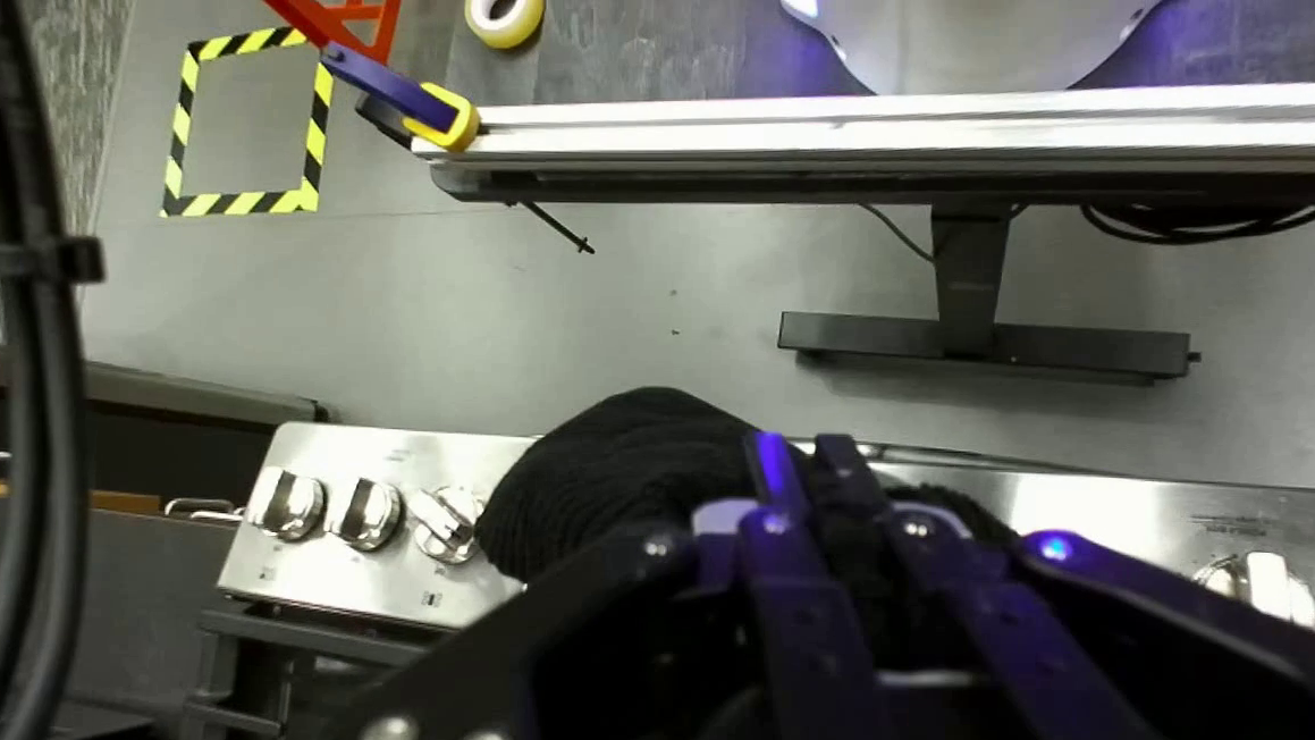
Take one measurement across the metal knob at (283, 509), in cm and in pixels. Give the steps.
Physical size ≈ 4.5 cm
Endpoints: (275, 535), (296, 474)
Size in the image = √((296 − 275)² + (535 − 474)²) = 65 px
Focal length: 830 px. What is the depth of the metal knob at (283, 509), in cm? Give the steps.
Depth = focal length × physical size ÷ size in the image = 830 × 4.5 ÷ 65 = 57.5 cm
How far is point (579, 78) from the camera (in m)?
0.461
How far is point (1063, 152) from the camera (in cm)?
34.9
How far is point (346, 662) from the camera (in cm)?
59.0
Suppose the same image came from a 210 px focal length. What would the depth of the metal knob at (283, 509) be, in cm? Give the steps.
Depth = focal length × physical size ÷ size in the image = 210 × 4.5 ÷ 65 = 14.5 cm
